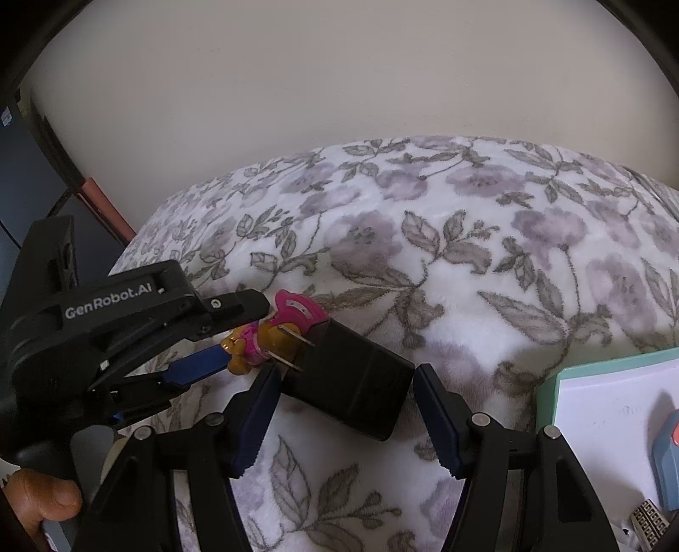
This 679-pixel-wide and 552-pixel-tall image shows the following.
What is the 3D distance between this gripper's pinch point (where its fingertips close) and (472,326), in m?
0.073

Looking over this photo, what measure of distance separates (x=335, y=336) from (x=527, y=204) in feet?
0.612

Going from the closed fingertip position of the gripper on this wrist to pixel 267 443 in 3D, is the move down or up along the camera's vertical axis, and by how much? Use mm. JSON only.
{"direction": "down", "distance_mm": 50}

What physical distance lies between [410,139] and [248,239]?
23.0cm

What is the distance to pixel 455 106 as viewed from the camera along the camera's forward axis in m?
0.232

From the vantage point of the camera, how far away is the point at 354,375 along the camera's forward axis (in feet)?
0.352

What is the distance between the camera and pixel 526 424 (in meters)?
0.095

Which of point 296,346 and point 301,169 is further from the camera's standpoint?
point 301,169

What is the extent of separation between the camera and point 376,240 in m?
0.195

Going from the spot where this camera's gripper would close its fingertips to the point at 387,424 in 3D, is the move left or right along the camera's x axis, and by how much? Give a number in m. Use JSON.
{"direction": "right", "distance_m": 0.018}

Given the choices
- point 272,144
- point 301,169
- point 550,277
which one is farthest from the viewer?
point 272,144

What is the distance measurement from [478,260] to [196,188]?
0.599m

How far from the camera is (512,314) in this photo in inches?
4.96

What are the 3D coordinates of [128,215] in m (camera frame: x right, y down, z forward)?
(-1.003, -0.388, 0.858)

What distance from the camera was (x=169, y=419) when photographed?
0.168 m

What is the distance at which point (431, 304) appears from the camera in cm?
14.9

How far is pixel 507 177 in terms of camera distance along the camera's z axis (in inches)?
7.38

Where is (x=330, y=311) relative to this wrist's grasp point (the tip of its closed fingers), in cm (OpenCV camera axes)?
(-1.0, -2.8, 4.1)

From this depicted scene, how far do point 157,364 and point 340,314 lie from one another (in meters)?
0.200

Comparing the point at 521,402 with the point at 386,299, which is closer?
the point at 521,402

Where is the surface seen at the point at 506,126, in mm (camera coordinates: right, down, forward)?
(196, -209, 219)

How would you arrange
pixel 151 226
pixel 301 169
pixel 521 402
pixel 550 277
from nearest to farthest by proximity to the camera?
pixel 521 402, pixel 550 277, pixel 301 169, pixel 151 226

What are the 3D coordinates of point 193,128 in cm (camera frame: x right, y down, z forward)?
(-32.2, -36.3, 39.8)

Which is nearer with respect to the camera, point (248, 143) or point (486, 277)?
point (486, 277)

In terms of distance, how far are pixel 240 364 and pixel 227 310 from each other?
52mm

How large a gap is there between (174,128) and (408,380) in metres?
0.663

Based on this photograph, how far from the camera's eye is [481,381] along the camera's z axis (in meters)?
0.116
